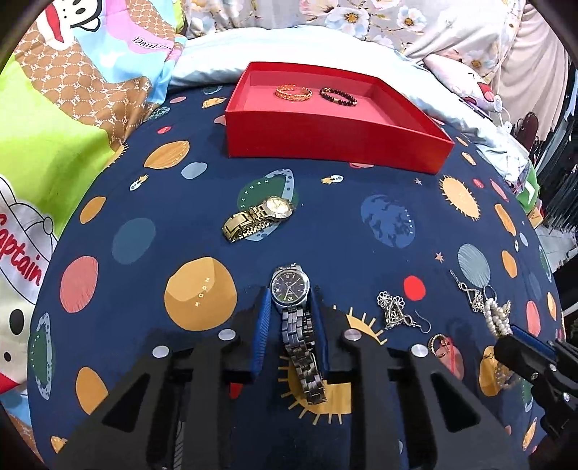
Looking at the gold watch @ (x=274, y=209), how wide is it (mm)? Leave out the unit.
17
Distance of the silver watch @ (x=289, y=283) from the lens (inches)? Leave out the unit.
4.7
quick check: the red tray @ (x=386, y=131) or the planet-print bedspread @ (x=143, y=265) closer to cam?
planet-print bedspread
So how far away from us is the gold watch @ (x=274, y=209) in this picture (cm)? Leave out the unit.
15.6
